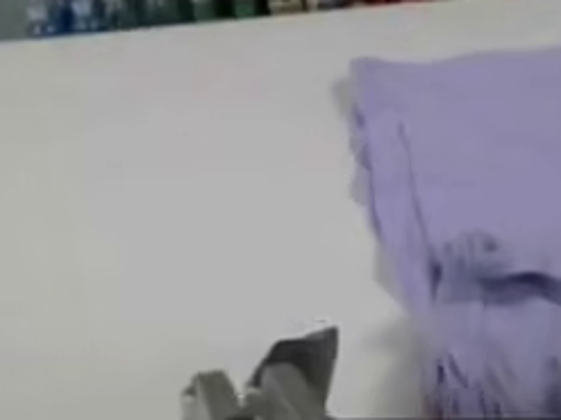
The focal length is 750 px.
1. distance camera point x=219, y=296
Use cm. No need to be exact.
about 33 cm
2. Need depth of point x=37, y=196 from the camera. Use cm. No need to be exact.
about 43 cm
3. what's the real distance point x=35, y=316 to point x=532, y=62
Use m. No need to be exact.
about 0.31 m
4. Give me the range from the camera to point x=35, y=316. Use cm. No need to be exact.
about 34 cm
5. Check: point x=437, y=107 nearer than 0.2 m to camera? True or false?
false
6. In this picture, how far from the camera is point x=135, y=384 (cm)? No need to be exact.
about 30 cm
